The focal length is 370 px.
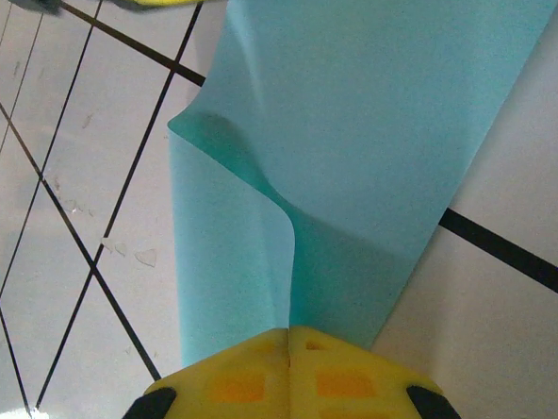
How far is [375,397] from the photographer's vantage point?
61 millimetres

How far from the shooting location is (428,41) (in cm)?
8.7

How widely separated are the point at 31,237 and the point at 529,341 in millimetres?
262

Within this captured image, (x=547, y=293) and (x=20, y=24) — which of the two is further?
(x=20, y=24)

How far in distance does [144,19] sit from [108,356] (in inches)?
6.05

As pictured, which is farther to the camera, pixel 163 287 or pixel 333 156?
pixel 163 287

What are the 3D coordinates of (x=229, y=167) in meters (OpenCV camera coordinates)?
(-0.016, -0.014, 0.123)

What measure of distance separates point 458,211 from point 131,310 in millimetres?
129

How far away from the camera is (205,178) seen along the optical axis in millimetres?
130

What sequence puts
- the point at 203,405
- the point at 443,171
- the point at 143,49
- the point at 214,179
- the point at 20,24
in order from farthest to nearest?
1. the point at 20,24
2. the point at 143,49
3. the point at 214,179
4. the point at 443,171
5. the point at 203,405

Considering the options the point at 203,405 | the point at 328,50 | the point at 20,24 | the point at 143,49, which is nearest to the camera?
the point at 203,405

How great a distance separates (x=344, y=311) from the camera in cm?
9.1

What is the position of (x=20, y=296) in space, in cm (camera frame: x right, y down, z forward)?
(-16.3, 5.5, 23.3)

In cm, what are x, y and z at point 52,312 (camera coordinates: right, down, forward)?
(-12.2, 5.6, 19.9)

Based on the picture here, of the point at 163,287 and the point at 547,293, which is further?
the point at 163,287

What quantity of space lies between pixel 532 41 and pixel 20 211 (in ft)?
0.957

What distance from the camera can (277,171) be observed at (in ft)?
0.361

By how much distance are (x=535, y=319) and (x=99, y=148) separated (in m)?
0.190

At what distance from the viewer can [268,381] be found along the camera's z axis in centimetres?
6.6

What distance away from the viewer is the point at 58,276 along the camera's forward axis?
0.656 ft

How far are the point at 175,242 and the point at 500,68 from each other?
0.112 metres

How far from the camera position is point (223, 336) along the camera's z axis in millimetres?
116

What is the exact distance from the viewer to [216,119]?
131 mm
